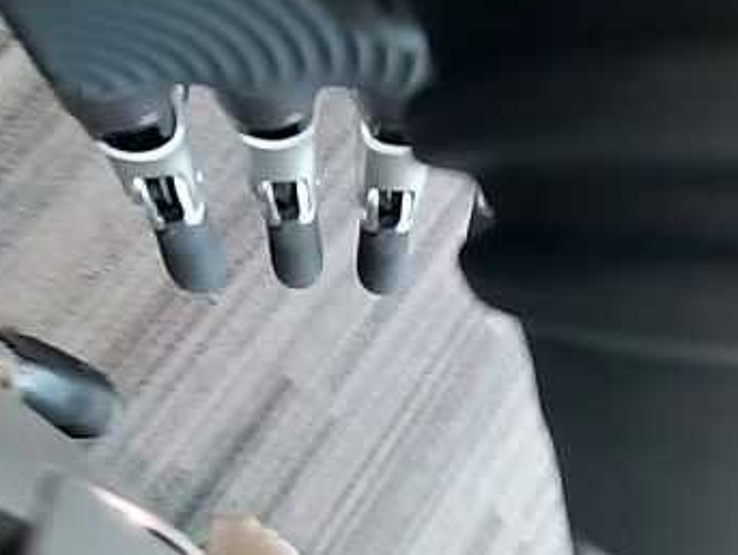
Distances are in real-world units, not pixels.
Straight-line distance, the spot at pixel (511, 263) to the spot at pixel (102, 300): 21.9 inches.
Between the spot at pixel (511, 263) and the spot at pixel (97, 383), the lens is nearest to the spot at pixel (511, 263).
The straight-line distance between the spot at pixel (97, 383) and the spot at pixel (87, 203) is 6.2 inches.
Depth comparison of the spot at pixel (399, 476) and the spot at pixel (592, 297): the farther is the spot at pixel (399, 476).
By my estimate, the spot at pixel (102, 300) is 22.2 inches from the camera.
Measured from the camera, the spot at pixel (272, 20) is 3.0 inches away.
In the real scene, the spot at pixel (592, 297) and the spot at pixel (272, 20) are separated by 1.8 inches, point to point.
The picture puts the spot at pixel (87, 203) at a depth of 22.3 inches.
